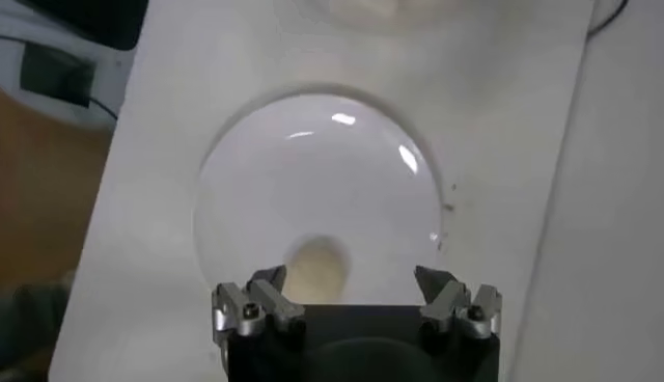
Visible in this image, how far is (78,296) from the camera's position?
1.330 ft

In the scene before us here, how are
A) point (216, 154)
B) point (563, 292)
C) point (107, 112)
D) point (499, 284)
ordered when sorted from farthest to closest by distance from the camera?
point (107, 112) → point (499, 284) → point (563, 292) → point (216, 154)

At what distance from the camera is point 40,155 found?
41.79 inches

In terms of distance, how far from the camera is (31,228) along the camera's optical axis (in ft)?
3.51

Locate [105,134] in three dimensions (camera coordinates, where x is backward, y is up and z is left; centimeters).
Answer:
(-108.7, 19.3, 73.5)

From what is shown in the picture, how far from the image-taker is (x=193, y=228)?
1.325ft

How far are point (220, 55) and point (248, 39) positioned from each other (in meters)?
0.04

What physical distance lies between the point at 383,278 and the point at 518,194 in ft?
0.77

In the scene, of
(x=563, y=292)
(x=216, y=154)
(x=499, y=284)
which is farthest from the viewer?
(x=499, y=284)

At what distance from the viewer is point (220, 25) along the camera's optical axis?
1.392 feet

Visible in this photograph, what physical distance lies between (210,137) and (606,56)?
0.54 meters

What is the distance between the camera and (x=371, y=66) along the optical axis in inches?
17.86

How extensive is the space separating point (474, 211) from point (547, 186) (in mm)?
121

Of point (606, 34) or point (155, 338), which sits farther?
point (606, 34)

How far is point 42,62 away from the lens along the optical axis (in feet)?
2.87

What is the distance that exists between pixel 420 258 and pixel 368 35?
0.30 metres

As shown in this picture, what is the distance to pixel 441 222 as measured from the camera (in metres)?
0.46

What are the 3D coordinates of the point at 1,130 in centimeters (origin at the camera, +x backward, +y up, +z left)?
(-103.1, 19.5, 100.8)

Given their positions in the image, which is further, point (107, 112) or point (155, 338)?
point (107, 112)

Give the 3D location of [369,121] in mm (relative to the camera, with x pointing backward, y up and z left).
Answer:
(-435, 92, -43)

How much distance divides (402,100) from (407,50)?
6.7 centimetres

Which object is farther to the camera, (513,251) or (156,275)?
(513,251)

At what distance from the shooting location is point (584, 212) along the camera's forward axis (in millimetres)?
446
